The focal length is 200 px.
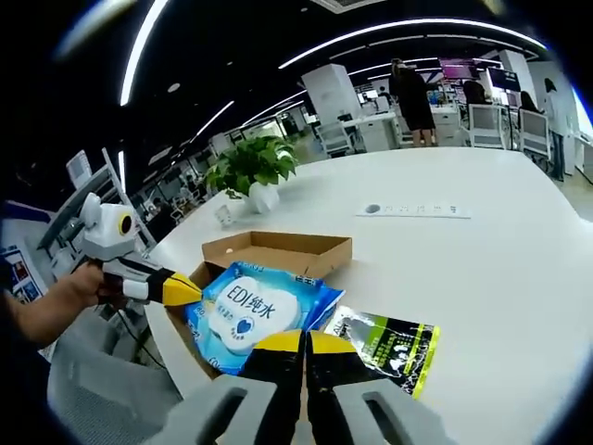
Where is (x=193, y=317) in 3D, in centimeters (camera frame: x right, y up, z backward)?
(-12.5, -8.9, -18.1)

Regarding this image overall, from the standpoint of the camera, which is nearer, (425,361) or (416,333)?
(425,361)

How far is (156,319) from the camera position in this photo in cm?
45.9

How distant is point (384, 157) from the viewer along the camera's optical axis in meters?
0.811

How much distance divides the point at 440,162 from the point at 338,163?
533 mm

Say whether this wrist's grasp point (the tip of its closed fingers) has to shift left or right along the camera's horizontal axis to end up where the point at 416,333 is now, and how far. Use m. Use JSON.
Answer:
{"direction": "right", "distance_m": 0.138}

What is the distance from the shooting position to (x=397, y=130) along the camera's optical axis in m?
2.583

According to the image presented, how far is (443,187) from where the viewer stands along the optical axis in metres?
0.439

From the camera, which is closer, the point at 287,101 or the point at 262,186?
the point at 262,186

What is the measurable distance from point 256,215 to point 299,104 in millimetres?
5890

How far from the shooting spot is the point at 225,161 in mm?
596

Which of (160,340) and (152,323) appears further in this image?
(152,323)

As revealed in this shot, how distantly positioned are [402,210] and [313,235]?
0.233 meters

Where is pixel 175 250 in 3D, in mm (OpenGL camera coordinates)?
(-716, -69, -919)

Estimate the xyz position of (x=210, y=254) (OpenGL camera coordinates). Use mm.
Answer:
(-226, -39, -435)

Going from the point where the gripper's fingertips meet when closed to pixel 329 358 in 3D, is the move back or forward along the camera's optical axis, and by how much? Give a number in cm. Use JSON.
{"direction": "back", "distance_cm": 5.6}

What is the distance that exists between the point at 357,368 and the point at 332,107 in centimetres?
577.9

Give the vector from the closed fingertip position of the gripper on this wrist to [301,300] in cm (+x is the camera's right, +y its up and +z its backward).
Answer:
(-1.4, 0.2, -3.2)

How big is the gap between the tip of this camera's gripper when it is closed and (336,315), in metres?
0.177

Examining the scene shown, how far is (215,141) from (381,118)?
548.5 cm

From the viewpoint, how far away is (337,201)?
1.978 feet

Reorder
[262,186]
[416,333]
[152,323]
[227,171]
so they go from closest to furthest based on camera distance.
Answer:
[416,333]
[152,323]
[227,171]
[262,186]

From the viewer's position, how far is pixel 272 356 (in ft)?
0.240

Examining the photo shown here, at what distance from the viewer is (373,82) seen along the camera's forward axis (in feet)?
14.654

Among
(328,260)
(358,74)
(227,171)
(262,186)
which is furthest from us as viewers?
(358,74)

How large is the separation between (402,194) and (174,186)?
22.180 feet

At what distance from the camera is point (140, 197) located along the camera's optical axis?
4.511 m
